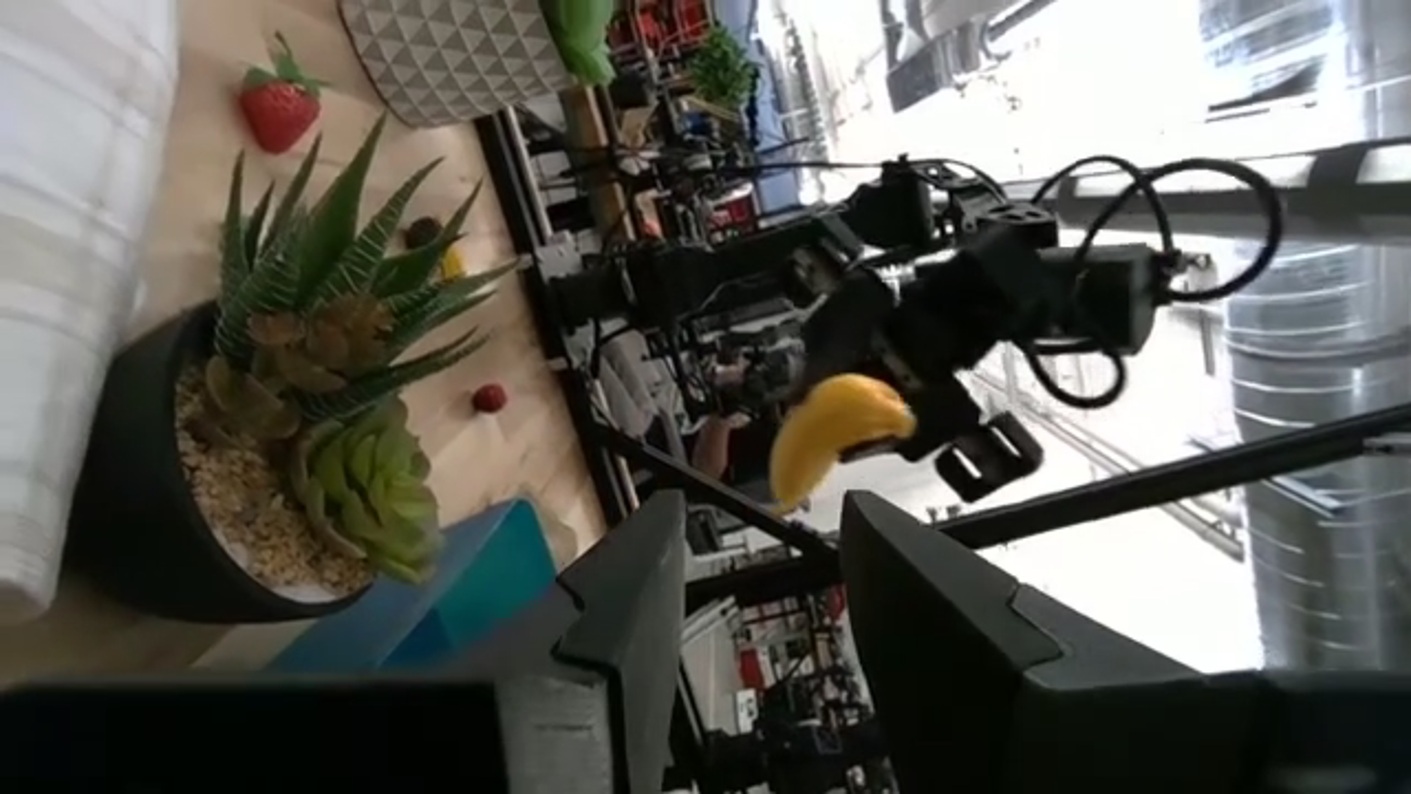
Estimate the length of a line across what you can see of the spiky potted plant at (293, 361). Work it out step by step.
Real size ≈ 13.2 cm
Opposite edges: (232, 620), (337, 176)
Size in the image = √((337 - 232)² + (620 - 176)²) = 456 px
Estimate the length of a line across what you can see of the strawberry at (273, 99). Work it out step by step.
Real size ≈ 3.4 cm
Opposite edges: (249, 125), (300, 73)
Size in the image = √((300 - 249)² + (125 - 73)²) = 73 px
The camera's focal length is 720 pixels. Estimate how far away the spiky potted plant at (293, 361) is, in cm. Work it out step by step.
Depth = focal length · real size / size in the image = 720 · 13.2 / 456 = 20.8 cm
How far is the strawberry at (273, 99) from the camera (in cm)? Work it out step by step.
Depth = focal length · real size / size in the image = 720 · 3.4 / 73 = 33.5 cm
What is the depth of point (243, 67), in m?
0.35
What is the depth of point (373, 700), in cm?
3.5
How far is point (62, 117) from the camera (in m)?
0.20
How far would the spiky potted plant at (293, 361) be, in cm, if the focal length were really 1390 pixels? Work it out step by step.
Depth = focal length · real size / size in the image = 1390 · 13.2 / 456 = 40.2 cm
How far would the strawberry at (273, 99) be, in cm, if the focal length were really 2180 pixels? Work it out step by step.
Depth = focal length · real size / size in the image = 2180 · 3.4 / 73 = 101.5 cm
